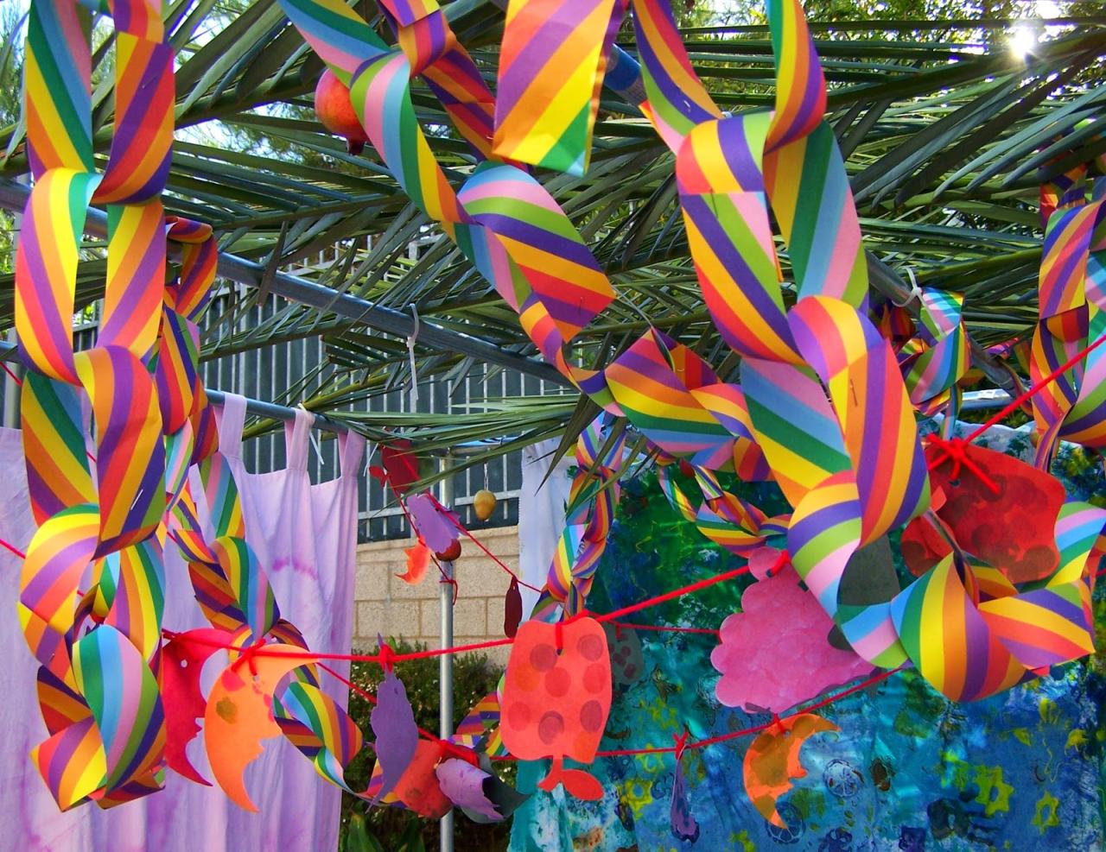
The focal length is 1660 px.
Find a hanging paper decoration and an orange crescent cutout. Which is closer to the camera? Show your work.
Hanging paper decoration: pixel (583, 523), depth ≈ 288.3 cm
Orange crescent cutout: pixel (244, 716), depth ≈ 196.8 cm
Compare the depths: 196.8 < 288.3
Answer: orange crescent cutout
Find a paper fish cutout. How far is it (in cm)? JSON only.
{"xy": [557, 699], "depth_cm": 197.2}
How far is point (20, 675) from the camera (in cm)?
322.6
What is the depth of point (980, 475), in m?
1.713
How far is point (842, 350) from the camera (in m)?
1.440
